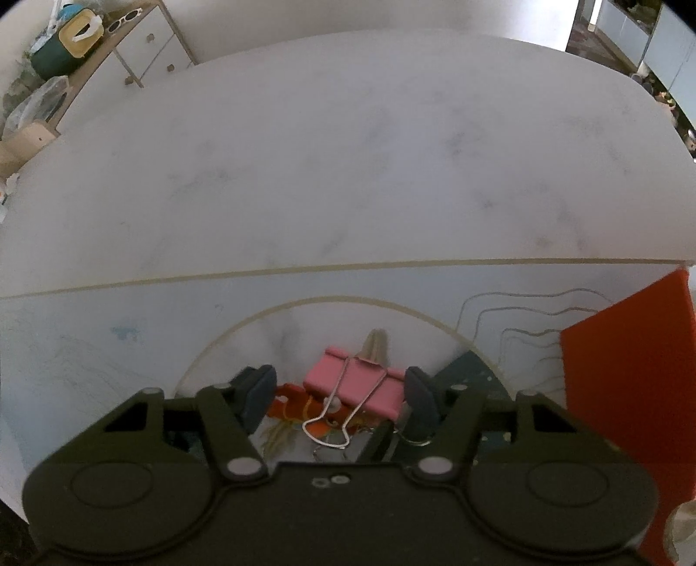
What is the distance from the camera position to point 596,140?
8.35 inches

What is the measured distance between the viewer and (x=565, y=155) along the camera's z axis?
208 mm

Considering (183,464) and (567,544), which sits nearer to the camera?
(567,544)

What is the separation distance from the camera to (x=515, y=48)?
0.859 ft

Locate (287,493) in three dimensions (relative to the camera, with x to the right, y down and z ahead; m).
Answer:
(-0.012, 0.034, 0.051)

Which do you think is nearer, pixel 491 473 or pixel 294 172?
pixel 491 473

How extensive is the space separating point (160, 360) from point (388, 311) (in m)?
0.155

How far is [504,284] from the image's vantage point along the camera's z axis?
0.182 m

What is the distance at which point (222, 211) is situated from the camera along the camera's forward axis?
0.218m

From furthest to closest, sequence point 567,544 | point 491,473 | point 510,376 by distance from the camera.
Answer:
1. point 510,376
2. point 491,473
3. point 567,544

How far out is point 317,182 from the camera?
0.708 feet

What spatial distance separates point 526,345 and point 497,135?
0.545ft

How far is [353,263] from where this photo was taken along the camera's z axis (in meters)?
0.195

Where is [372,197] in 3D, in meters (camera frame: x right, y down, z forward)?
(0.012, -0.072, 0.208)

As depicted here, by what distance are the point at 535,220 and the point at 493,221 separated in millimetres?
33

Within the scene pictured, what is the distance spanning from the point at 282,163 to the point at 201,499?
23.0cm

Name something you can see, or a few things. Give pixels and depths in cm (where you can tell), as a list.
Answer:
- white marbled table [348, 174]: 21.6 cm
- cabinet [144, 48]
- red box [631, 370]
- pink binder clip [355, 385]
- orange fish keychain toy [305, 409]

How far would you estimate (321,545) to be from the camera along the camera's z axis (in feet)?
0.129
